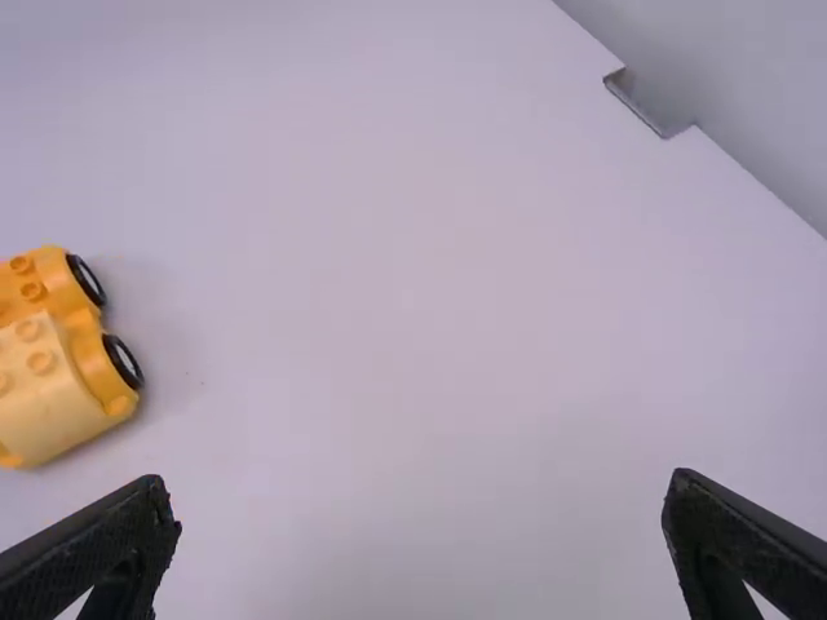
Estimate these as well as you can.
Say whether the arm needs to shift left or right to align with the paler yellow block at x=43, y=386.
=> Left, no doubt.
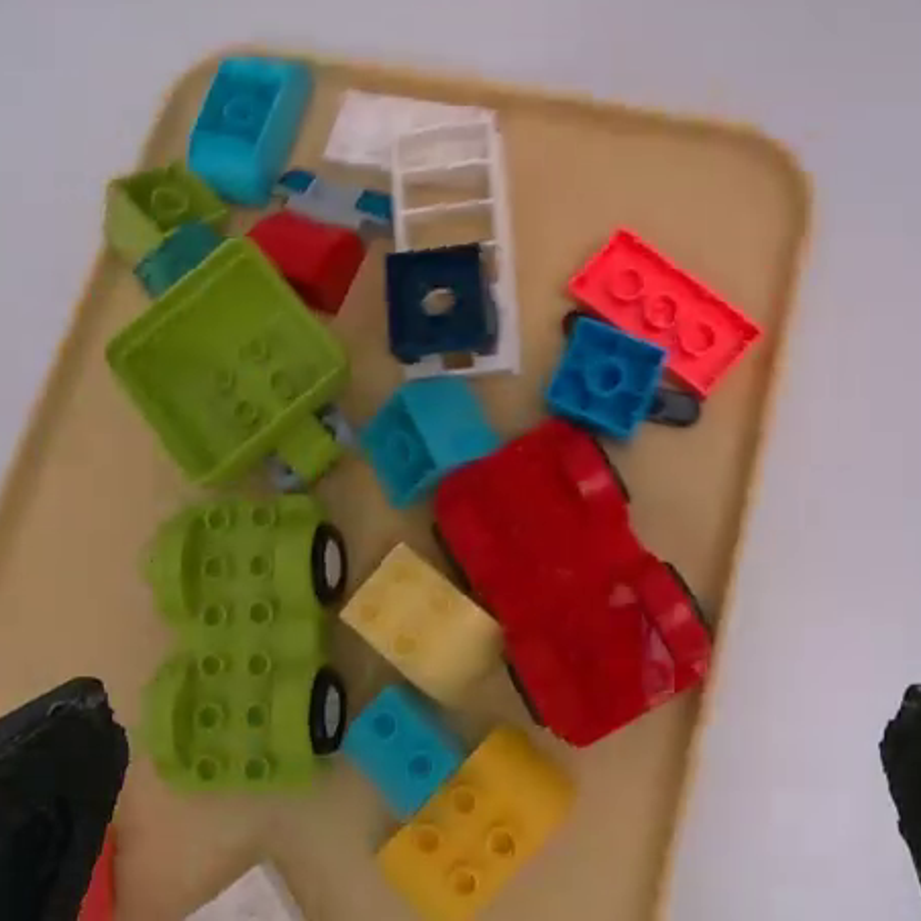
Say whether the arm needs to shift left or right to align with the pale yellow block at x=422, y=624.
=> Left, no doubt.
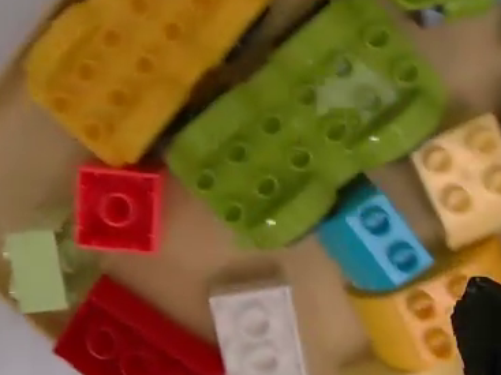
Say whether the arm needs to shift left or right to align with the blue block at x=377, y=237.
=> Right, no doubt.
